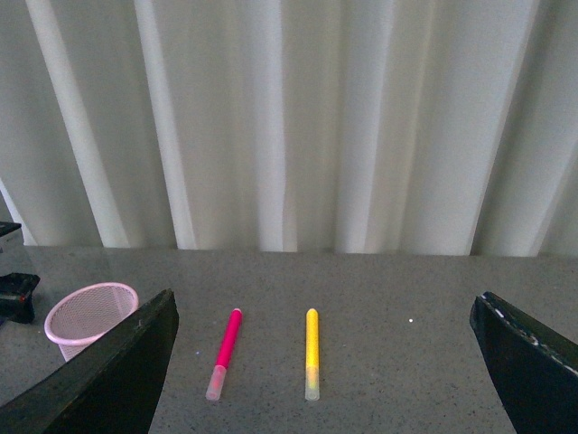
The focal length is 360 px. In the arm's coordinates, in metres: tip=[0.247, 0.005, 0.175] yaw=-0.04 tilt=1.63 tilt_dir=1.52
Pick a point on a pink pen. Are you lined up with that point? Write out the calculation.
Pink pen: pixel (224, 351)
Going straight down, the gripper lands: below the image
Offset right in the image ≈ -0.095 m
Offset up in the image ≈ 0.242 m
Image right, in the arm's axes = (cos(yaw), sin(yaw)) = (cos(-0.04), sin(-0.04)) = (0.999, -0.040)
Image up, in the arm's axes = (-sin(yaw), cos(yaw)) = (0.040, 0.999)
Move = offset right · image right + offset up · image up = -0.095 · (0.999, -0.040) + 0.242 · (0.040, 0.999) = (-0.085, 0.246) m
Goal = tip + move = (0.247, 0.005) + (-0.085, 0.246) = (0.162, 0.251) m
Distance to move = √((-0.085)² + 0.246²) = 0.260 m
Lined up (within 0.02 m)? 0.260 ≥ 0.02, so no
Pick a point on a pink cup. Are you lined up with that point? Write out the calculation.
Pink cup: pixel (88, 315)
Going straight down, the gripper lands: below the image
Offset right in the image ≈ -0.237 m
Offset up in the image ≈ 0.230 m
Image right, in the arm's axes = (cos(yaw), sin(yaw)) = (cos(-0.04), sin(-0.04)) = (0.999, -0.040)
Image up, in the arm's axes = (-sin(yaw), cos(yaw)) = (0.040, 0.999)
Move = offset right · image right + offset up · image up = -0.237 · (0.999, -0.040) + 0.230 · (0.040, 0.999) = (-0.228, 0.239) m
Goal = tip + move = (0.247, 0.005) + (-0.228, 0.239) = (0.019, 0.244) m
Distance to move = √((-0.228)² + 0.239²) = 0.330 m
Lined up (within 0.02 m)? 0.330 ≥ 0.02, so no
